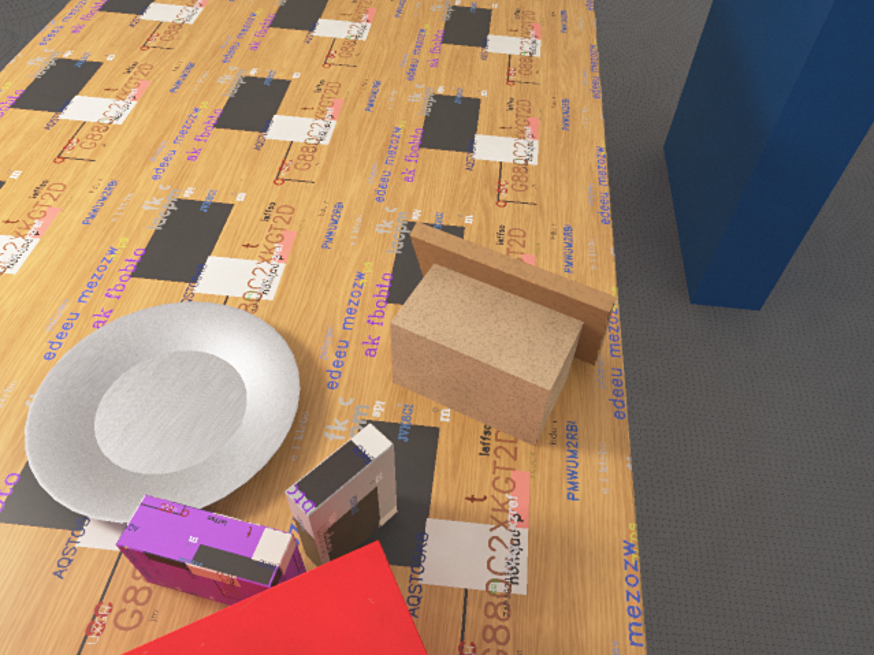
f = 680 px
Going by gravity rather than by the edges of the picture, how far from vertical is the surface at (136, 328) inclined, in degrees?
74
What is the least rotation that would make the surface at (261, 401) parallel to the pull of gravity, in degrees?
70
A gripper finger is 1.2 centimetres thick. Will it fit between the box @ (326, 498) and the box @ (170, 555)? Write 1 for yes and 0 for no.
0
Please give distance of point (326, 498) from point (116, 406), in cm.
24.3
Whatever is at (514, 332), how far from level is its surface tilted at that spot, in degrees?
0
